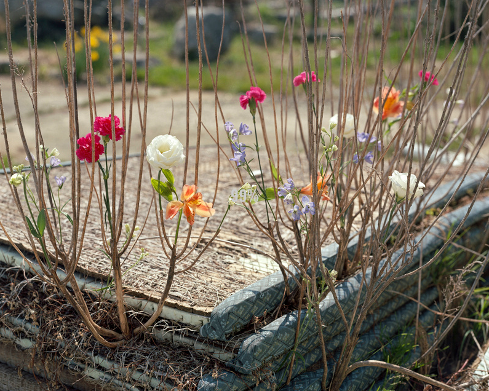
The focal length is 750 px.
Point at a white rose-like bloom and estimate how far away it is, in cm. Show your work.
Position in the image: (165, 152)
Opposite edges: (146, 154), (182, 150)
Span in pixels = sqrt((182 - 146)^2 + (154 - 150)^2) = 36 px
True span ≈ 5.8 cm
Depth = focal length * true span / span in pixels = 750 * 5.8 / 36 = 120.8 cm
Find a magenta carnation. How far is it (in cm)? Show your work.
Position in the image: (107, 126)
Opposite edges: (94, 122), (123, 133)
Span in pixels = sqrt((123 - 94)^2 + (133 - 122)^2) = 31 px
True span ≈ 5.1 cm
Depth = focal length * true span / span in pixels = 750 * 5.1 / 31 = 123.4 cm
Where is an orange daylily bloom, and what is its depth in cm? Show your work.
Position in the image: (190, 205)
Opposite edges: (166, 205), (211, 205)
Span in pixels = 211 - 166 = 45 px
True span ≈ 7.4 cm
Depth = focal length * true span / span in pixels = 750 * 7.4 / 45 = 123.3 cm
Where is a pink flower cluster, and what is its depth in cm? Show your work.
Position in the image: (101, 131)
Opposite edges: (78, 158), (118, 118)
Span in pixels = sqrt((118 - 78)^2 + (158 - 118)^2) = 57 px
True span ≈ 9.2 cm
Depth = focal length * true span / span in pixels = 750 * 9.2 / 57 = 121.1 cm
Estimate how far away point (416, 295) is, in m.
1.79
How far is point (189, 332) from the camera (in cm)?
135.9
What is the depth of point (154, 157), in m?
1.17
